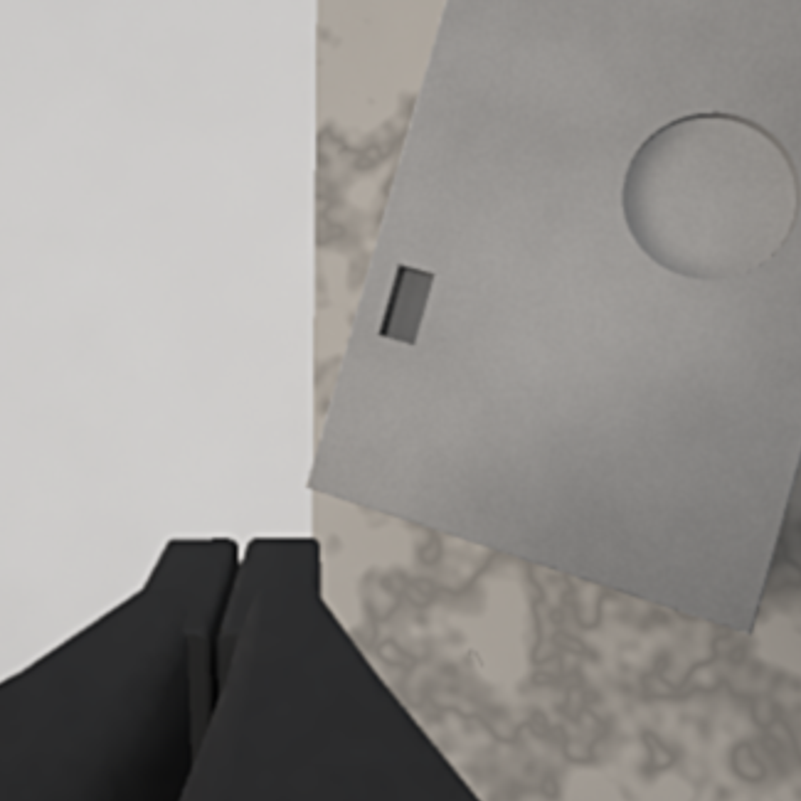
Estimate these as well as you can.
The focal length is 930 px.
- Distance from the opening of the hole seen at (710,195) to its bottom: 0.4 cm
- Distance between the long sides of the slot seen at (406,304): 0.8 cm
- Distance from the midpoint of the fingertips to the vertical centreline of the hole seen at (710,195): 10.4 cm
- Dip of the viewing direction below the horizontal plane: 81°
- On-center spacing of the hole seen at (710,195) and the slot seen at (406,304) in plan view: 6.2 cm
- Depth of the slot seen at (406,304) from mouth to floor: 1.0 cm
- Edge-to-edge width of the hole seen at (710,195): 3.3 cm
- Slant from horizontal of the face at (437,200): 0°
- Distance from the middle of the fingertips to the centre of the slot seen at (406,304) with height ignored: 5.2 cm
